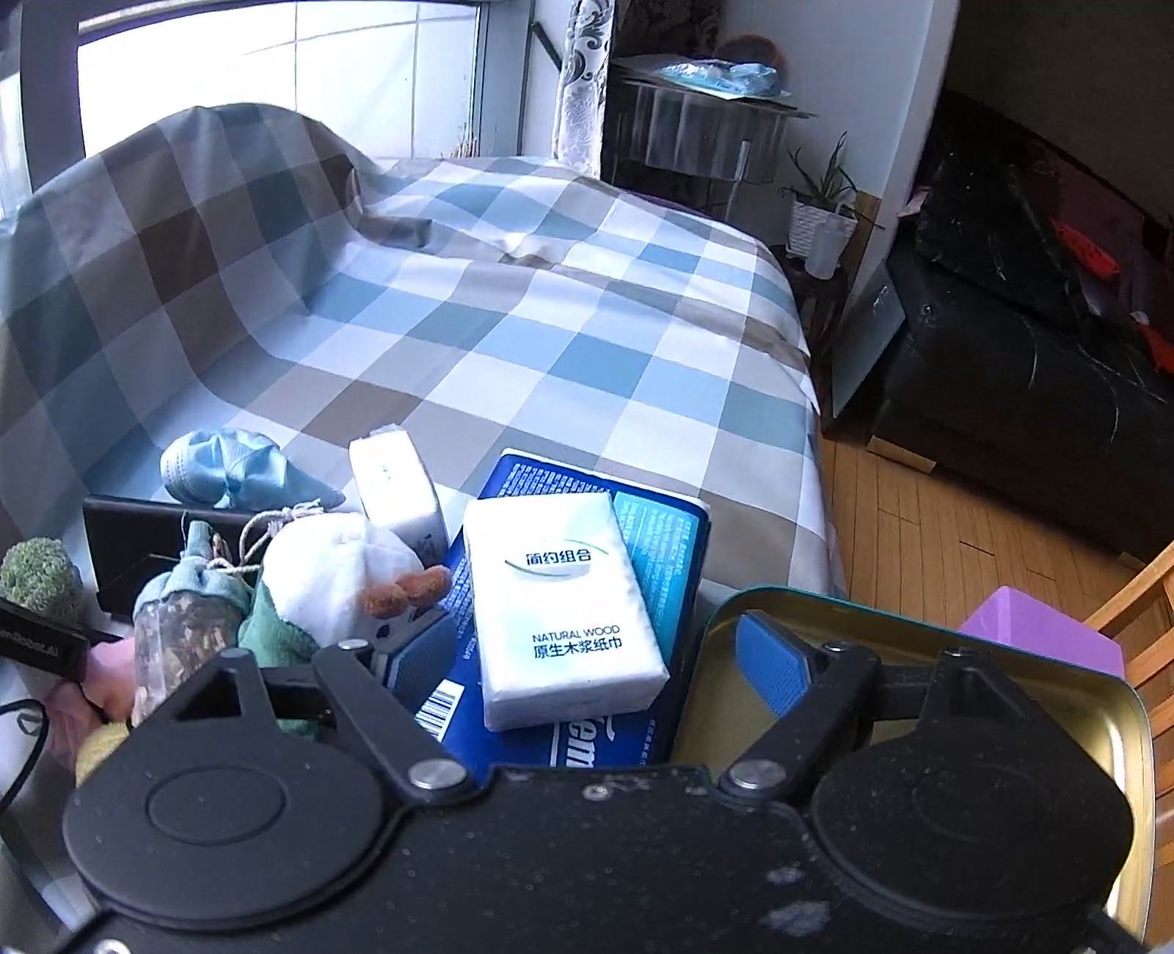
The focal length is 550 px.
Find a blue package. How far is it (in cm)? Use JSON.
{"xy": [666, 531], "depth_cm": 21.6}
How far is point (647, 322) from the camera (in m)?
0.437
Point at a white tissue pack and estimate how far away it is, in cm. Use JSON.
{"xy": [564, 630], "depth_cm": 14.8}
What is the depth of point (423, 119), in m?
1.159
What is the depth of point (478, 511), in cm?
17.6
